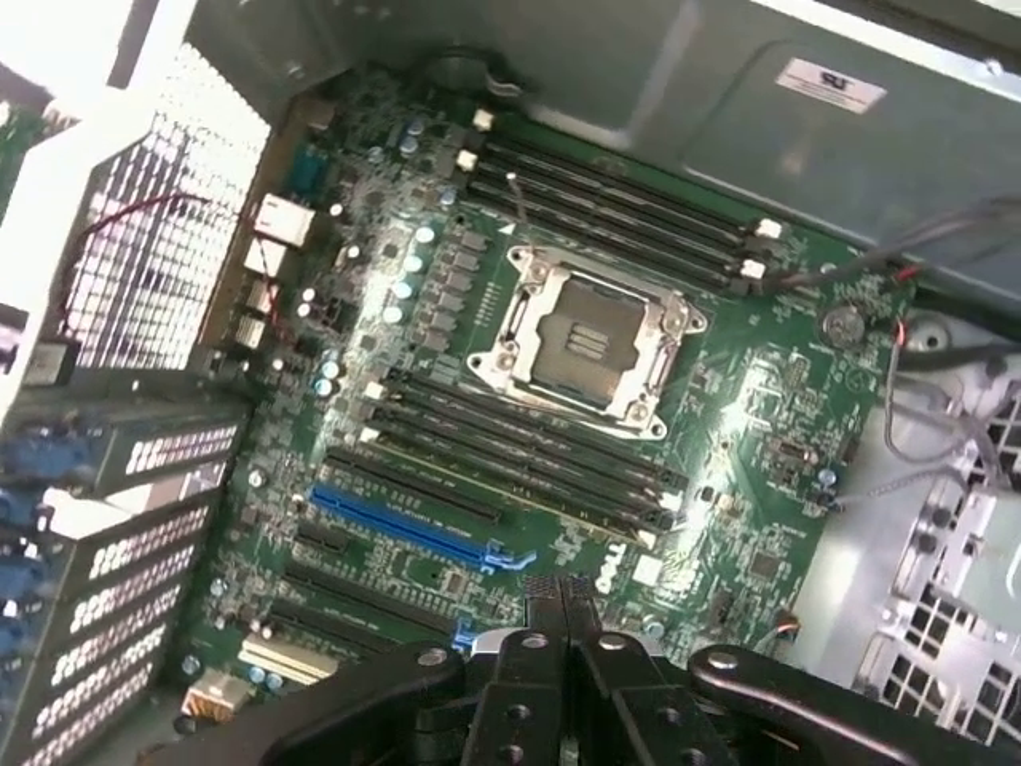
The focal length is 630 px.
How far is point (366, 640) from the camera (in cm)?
31.0
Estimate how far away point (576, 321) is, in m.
0.309
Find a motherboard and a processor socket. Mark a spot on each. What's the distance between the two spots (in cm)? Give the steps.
Motherboard: pixel (516, 363), depth ≈ 30.7 cm
Processor socket: pixel (591, 335), depth ≈ 31.1 cm
Gap in the image plane ≈ 3.9 cm
Depth gap = 31.1 - 30.7 = 0.4 cm
Straight-line distance = √(gap in the image plane² + depth gap²) = √(3.9² + 0.4²) = 3.9 cm
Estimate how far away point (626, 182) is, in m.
0.306
